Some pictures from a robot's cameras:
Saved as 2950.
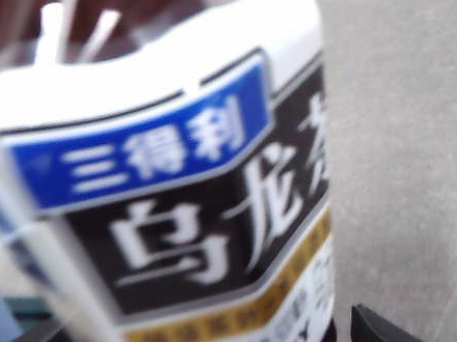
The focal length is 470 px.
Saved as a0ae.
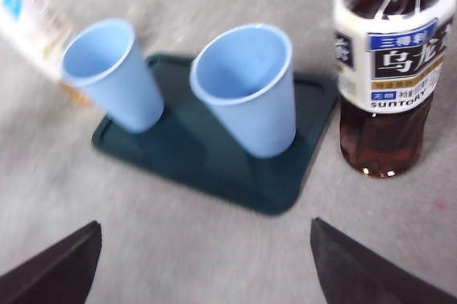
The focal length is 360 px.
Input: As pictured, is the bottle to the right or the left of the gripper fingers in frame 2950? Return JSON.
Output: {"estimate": "left"}
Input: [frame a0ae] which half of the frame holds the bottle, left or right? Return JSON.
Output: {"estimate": "right"}
